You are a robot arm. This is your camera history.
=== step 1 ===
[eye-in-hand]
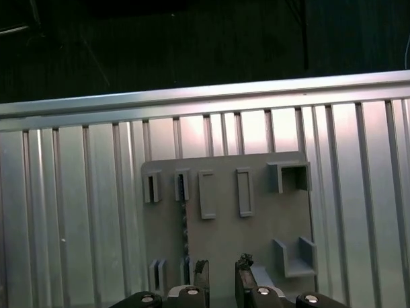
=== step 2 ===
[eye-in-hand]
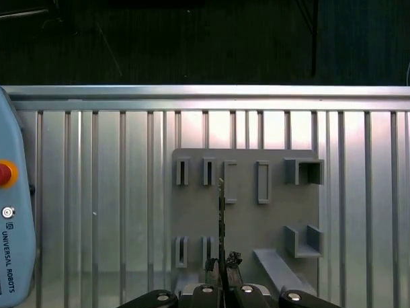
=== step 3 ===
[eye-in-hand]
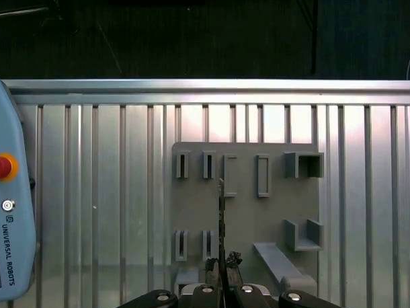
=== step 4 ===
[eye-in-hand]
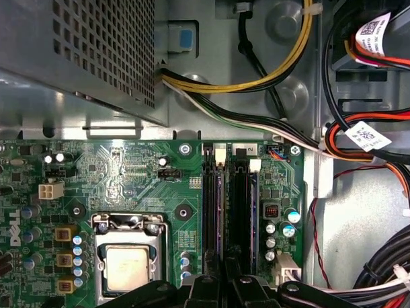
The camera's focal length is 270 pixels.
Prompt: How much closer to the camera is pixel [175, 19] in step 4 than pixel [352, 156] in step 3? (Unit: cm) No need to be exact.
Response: 20 cm

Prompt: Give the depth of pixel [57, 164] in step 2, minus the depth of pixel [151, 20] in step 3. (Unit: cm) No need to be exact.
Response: -83 cm

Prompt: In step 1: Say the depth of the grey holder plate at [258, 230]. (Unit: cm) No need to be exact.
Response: approx. 33 cm

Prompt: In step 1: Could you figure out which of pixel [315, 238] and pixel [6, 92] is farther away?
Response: pixel [6, 92]

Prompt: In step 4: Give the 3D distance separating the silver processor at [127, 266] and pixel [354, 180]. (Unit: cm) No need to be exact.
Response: approx. 17 cm

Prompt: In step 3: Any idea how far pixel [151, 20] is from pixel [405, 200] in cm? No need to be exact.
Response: approx. 119 cm

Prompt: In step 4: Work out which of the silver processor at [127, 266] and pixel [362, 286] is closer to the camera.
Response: pixel [362, 286]

